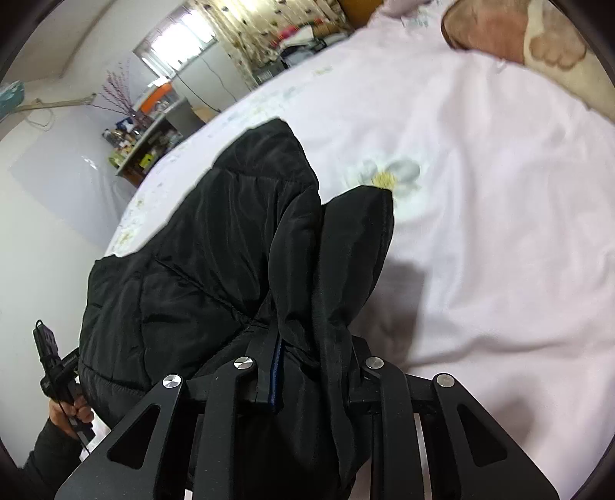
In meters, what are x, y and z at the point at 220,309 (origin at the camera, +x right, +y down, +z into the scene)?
(-0.061, 0.036, 0.158)

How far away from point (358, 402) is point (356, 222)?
0.078m

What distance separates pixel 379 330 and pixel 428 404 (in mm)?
95

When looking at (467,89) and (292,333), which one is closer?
(292,333)

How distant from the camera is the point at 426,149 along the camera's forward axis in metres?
0.211

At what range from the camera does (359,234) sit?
107mm

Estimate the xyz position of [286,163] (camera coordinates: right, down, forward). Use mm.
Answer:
(-13, -66, 155)

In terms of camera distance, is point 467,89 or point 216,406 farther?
point 467,89

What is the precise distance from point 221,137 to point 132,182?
58.97 inches

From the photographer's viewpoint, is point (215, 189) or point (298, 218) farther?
point (215, 189)

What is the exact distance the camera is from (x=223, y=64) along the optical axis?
1269 mm

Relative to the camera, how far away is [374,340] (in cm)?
15.3

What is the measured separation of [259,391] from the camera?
6.9 centimetres

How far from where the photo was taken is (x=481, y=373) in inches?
4.15

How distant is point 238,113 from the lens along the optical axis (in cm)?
70.7

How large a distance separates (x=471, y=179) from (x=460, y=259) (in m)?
0.083

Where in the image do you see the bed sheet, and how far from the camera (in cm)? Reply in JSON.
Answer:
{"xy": [499, 230], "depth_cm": 13.5}

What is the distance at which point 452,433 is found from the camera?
42 mm
